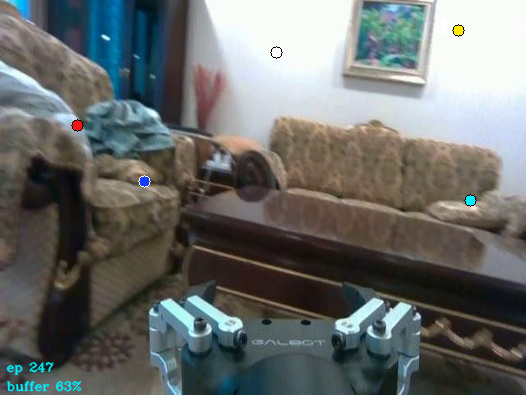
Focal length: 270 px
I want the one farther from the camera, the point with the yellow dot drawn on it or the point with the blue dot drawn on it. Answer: point with the yellow dot drawn on it
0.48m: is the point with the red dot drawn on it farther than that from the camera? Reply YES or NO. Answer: YES
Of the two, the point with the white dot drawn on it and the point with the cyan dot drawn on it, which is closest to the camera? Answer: point with the cyan dot drawn on it
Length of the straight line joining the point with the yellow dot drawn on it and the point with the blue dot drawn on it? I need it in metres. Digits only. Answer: 3.03
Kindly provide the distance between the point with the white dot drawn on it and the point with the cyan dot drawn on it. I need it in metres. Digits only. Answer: 2.17
